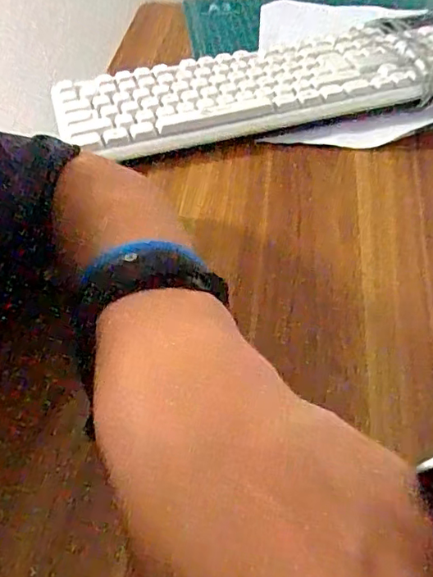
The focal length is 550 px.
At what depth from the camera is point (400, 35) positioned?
559 millimetres

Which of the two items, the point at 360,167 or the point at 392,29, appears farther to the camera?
the point at 392,29

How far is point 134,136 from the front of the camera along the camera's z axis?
18.15 inches

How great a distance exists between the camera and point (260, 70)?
0.52 meters

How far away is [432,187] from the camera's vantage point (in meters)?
0.47

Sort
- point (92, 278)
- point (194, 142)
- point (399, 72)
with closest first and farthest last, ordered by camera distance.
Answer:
point (92, 278) < point (194, 142) < point (399, 72)

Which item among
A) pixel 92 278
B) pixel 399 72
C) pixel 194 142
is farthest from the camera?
pixel 399 72

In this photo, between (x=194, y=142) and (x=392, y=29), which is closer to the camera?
(x=194, y=142)

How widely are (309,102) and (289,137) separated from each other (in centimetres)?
3.9

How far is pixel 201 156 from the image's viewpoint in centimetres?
47.3

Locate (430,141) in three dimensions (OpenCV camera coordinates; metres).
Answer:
(0.193, -0.133, 0.489)

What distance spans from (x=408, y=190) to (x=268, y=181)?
12.3cm

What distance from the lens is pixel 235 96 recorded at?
49.1 centimetres

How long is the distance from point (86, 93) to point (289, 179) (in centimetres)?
20.7

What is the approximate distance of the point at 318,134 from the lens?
0.49 metres

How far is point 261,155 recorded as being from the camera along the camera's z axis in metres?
0.47

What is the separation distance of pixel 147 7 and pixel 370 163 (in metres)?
0.39

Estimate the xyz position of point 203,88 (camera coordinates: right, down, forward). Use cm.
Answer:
(-1.2, -18.4, 49.6)

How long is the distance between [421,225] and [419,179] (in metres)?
0.04

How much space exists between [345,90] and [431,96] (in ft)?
0.28

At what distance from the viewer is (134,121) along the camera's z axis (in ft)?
1.54

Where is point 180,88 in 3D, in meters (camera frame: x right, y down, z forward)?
(-0.034, -0.185, 0.500)
